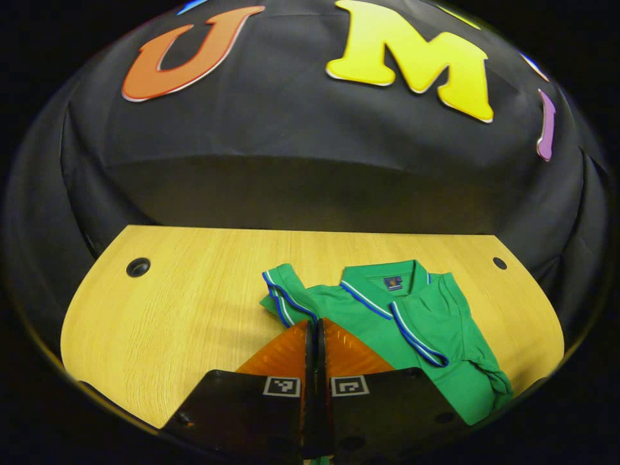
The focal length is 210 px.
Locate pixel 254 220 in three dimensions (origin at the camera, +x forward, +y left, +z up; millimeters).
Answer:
(382, 105, 26)

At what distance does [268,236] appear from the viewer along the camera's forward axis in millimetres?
385

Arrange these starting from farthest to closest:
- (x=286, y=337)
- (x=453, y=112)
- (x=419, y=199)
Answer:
(x=419, y=199) > (x=453, y=112) > (x=286, y=337)

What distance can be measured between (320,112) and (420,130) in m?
0.171

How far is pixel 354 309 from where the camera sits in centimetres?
26.2

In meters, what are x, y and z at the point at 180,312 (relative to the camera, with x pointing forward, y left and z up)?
(0.227, 0.182, -0.126)

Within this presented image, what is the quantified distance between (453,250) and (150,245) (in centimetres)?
64.9

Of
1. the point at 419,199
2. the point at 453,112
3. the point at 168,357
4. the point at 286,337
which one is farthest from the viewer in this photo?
the point at 419,199

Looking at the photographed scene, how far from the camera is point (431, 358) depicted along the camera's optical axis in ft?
0.589

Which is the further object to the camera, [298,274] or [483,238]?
[483,238]

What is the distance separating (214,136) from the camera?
0.271 meters

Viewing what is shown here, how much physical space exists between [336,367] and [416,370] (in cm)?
3.9

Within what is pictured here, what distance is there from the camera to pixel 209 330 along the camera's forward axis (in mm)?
214

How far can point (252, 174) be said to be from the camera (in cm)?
31.8

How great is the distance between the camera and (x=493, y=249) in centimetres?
40.8

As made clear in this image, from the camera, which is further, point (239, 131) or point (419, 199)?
point (419, 199)

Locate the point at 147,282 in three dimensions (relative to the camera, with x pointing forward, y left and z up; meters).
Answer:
(0.255, 0.271, -0.092)

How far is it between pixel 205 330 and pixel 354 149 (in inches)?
14.45

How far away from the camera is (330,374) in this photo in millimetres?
74

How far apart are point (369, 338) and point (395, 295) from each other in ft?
0.303

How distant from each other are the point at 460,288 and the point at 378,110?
1.244ft

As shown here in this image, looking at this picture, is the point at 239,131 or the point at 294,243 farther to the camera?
the point at 294,243

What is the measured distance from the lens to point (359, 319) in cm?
24.8
